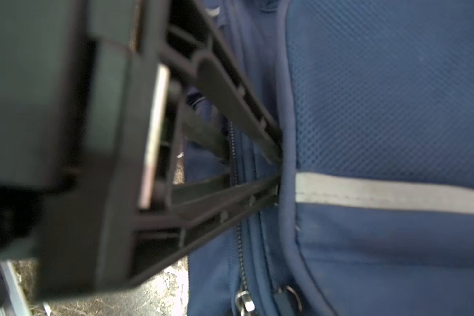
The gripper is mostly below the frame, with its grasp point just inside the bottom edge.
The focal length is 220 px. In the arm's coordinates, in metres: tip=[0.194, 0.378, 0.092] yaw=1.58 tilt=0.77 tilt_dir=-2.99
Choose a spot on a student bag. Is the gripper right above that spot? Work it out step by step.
Student bag: at (402, 89)
Spot straight below the gripper: (238, 306)
Error right in the picture ~ 0.069 m
Error up in the picture ~ 0.077 m
Picture right, in the arm's axes = (cos(yaw), sin(yaw)) = (cos(1.58), sin(1.58)) = (-0.009, 1.000)
Picture up, in the arm's axes = (-sin(yaw), cos(yaw)) = (-1.000, -0.009)
Move = error right * picture right + error up * picture up = 0.069 * (-0.009, 1.000) + 0.077 * (-1.000, -0.009) = (-0.078, 0.068) m
Target = tip + move = (0.194, 0.378) + (-0.078, 0.068) = (0.116, 0.446) m
Length of the move = sqrt((-0.078)**2 + 0.068**2) = 0.103 m
Lined up (within 0.02 m)? 0.103 >= 0.02, so no
